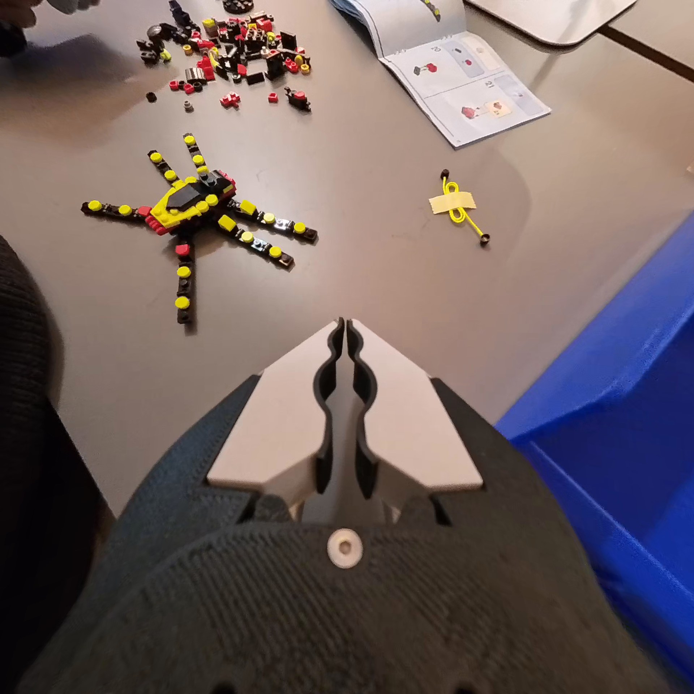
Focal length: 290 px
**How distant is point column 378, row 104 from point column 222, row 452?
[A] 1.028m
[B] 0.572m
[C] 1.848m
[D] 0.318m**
D

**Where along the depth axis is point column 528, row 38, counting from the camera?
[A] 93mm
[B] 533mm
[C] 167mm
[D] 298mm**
D

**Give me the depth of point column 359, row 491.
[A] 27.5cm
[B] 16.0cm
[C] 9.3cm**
B

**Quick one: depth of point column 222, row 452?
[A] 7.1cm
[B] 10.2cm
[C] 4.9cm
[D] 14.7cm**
A

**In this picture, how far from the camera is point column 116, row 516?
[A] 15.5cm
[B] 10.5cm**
A

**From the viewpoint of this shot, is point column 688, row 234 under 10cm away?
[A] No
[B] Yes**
A

